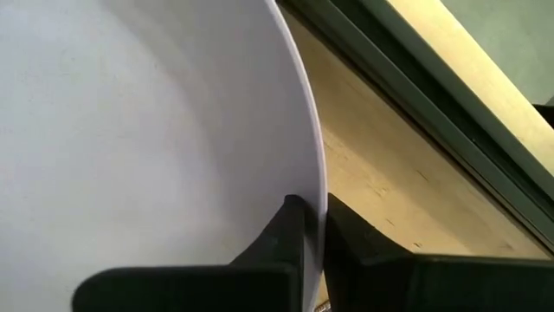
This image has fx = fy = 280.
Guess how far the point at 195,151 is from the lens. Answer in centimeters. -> 10.9 cm
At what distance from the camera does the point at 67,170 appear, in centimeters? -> 10.4 cm
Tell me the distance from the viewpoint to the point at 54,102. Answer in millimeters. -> 97 mm
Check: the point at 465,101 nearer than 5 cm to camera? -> No
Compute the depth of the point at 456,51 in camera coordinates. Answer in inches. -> 4.0 in
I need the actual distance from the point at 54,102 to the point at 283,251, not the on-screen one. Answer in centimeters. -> 9.6 cm
